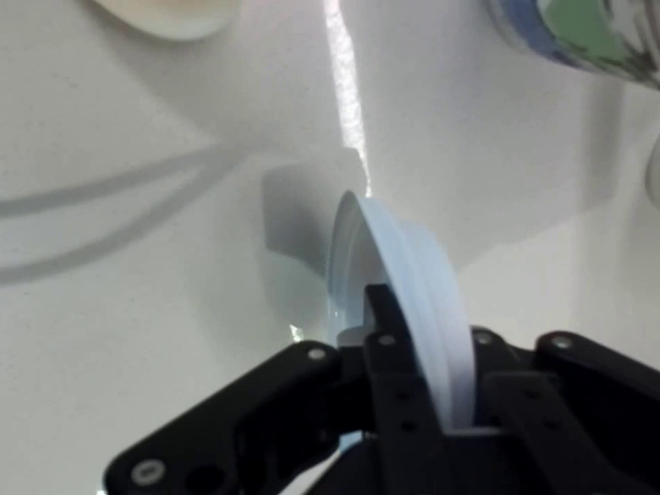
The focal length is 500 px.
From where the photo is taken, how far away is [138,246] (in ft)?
0.55

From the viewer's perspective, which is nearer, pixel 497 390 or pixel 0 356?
pixel 497 390

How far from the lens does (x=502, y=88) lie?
0.18 metres

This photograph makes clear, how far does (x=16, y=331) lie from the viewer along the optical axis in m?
0.17

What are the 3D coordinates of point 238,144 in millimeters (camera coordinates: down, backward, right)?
(-34, -165, -30)

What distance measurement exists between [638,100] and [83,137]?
0.20m

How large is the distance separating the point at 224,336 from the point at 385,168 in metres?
0.09

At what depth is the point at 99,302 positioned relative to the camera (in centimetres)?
17.2

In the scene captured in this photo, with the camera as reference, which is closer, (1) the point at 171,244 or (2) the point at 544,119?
(1) the point at 171,244

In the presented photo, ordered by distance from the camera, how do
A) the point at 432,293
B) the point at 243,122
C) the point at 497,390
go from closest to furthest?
the point at 497,390 < the point at 432,293 < the point at 243,122

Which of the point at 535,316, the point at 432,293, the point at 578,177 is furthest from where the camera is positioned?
the point at 535,316

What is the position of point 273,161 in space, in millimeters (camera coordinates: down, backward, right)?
(-29, -170, -19)

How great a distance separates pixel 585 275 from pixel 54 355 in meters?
0.22

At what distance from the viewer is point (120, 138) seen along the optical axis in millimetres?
154

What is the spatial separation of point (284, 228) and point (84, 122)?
0.07 meters

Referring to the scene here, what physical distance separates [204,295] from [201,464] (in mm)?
102

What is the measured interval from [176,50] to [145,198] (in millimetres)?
47

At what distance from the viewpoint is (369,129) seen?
0.17 m

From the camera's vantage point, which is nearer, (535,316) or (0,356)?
(0,356)

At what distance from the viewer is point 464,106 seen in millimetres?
182

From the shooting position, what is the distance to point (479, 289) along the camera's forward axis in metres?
0.22

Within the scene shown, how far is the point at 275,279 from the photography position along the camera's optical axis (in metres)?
0.19

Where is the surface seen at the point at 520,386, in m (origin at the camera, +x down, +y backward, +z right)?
(0.028, -0.102, 0.038)
